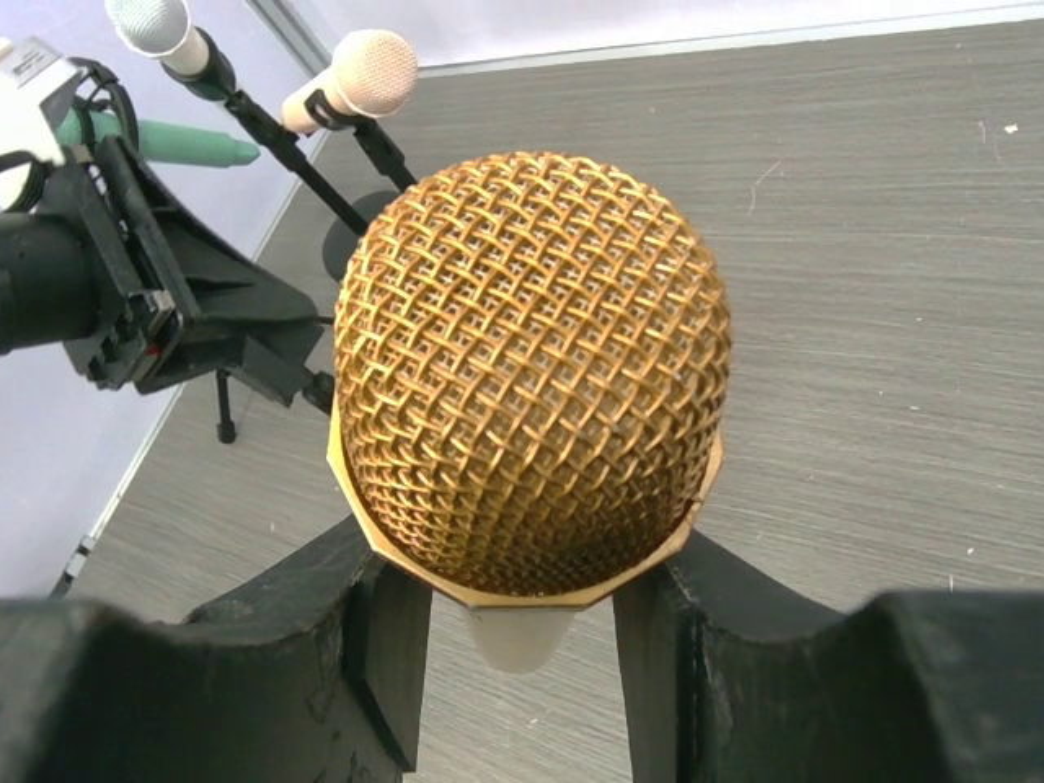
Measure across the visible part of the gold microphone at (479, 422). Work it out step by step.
Physical size ~ 5.4 cm
Edge pixels: (361, 522), (698, 239)
Size in pixels = sqrt((698 - 361)**2 + (522 - 239)**2) = 440 px
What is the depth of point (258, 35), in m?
0.849
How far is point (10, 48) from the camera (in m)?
0.320
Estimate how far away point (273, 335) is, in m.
0.357
